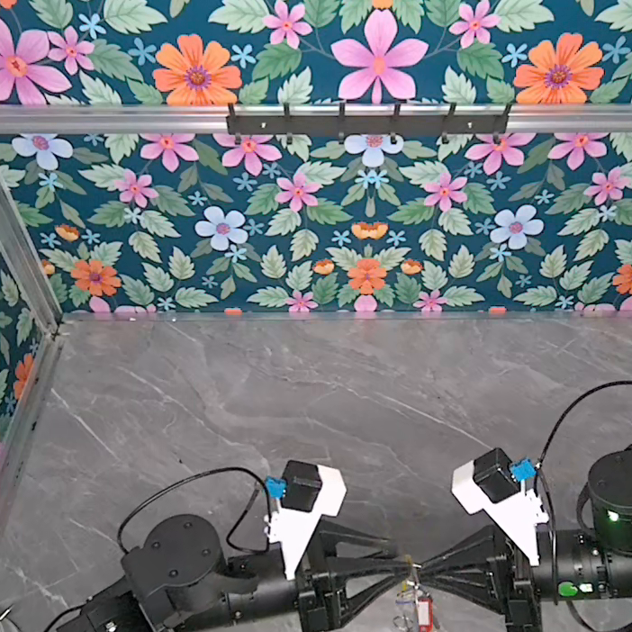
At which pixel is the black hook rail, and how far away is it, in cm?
(398, 123), 93.3 cm
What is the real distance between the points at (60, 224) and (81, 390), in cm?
28.3
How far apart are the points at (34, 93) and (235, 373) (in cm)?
51.7
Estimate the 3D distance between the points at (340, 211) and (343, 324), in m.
0.216
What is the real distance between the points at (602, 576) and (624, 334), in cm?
79.6
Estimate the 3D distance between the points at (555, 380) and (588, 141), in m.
0.391
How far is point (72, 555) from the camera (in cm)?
94.5
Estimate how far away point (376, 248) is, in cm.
116.0
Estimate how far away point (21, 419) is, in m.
1.144
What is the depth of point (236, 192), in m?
1.065
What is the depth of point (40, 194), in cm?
106.3
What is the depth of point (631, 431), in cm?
107.6
